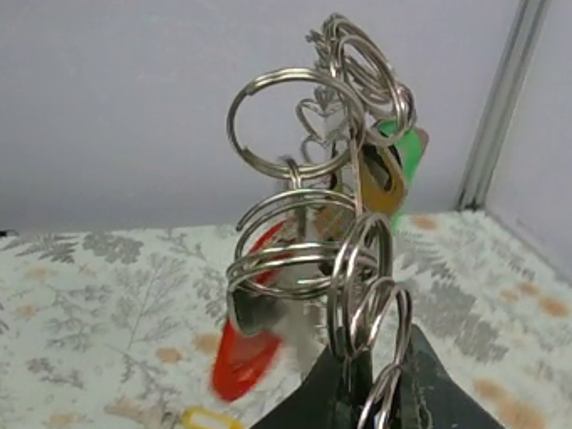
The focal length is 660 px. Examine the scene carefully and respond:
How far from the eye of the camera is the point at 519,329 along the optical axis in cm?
69.5

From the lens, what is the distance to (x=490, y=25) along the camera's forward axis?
2.876 ft

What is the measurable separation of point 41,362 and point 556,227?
25.64 inches

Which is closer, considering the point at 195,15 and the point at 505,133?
the point at 195,15

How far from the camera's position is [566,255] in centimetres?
84.5

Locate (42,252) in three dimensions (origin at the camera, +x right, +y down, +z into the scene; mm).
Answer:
(-238, 39, 690)

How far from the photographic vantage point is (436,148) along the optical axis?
3.116 ft

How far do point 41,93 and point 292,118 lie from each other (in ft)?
0.927

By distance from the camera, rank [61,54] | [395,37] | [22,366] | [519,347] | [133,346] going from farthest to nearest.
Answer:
[395,37] > [61,54] > [519,347] > [133,346] > [22,366]

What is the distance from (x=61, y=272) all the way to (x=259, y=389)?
0.781ft

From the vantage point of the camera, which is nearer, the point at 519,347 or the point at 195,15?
the point at 519,347

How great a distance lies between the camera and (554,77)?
0.856m

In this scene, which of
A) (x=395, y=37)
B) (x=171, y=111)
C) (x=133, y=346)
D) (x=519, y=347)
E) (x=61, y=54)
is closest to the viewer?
(x=133, y=346)

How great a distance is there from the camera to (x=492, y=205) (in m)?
0.982

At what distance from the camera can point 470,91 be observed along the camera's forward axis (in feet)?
3.020

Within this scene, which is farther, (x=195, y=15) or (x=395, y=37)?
(x=395, y=37)

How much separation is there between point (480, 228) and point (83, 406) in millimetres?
589

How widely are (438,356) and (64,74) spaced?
1.567ft

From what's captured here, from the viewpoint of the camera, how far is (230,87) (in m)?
0.792

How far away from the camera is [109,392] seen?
0.532 m

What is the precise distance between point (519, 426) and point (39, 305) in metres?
0.445

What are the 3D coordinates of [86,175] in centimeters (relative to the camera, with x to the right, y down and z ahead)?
(-22.1, -4.3, 78.2)

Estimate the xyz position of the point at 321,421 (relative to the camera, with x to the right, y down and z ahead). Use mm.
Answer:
(5, 28, 89)
